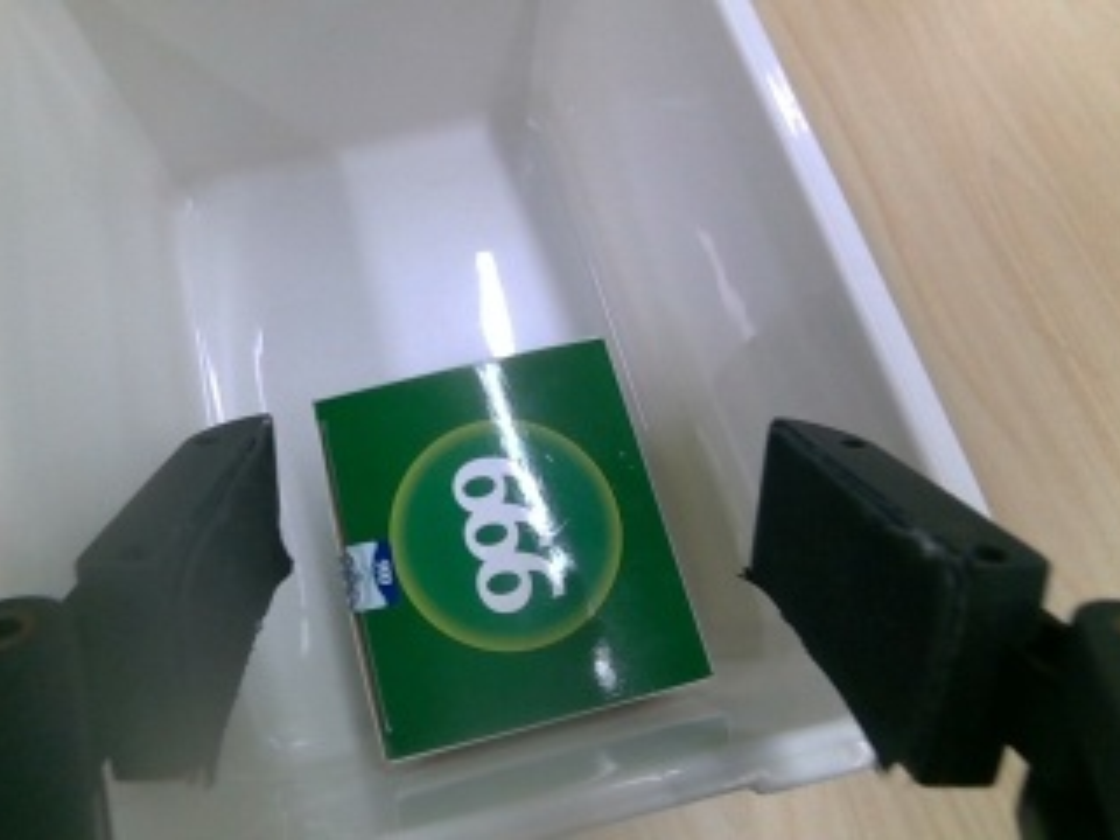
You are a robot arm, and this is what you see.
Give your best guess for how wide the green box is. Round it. Roughly 3 inches.
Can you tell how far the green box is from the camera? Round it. Roughly 7 inches.
